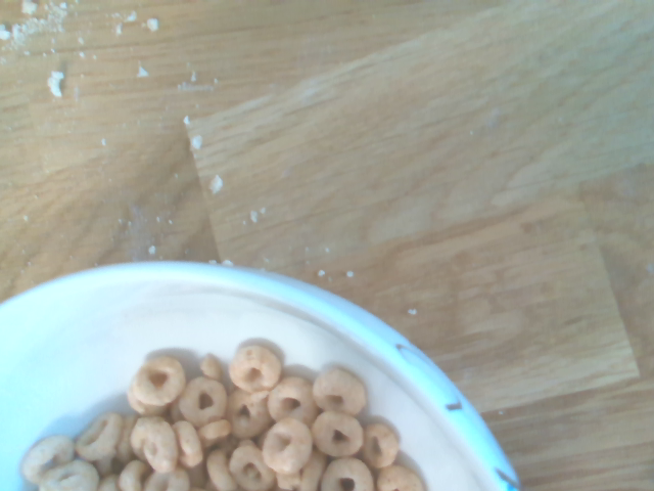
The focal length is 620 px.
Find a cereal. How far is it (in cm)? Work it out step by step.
Position in the image: (337, 432)
Opposite edges: (313, 434), (362, 434)
Apparent size = 362 − 313 = 49 px
True size ≈ 1.2 cm
Distance = focal length × true size / apparent size = 620 × 1.2 / 49 = 15.2 cm
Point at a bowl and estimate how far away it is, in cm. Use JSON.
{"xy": [64, 362], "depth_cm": 16.0}
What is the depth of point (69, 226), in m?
0.19
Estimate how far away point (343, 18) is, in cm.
17.2
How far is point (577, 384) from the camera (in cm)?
15.4
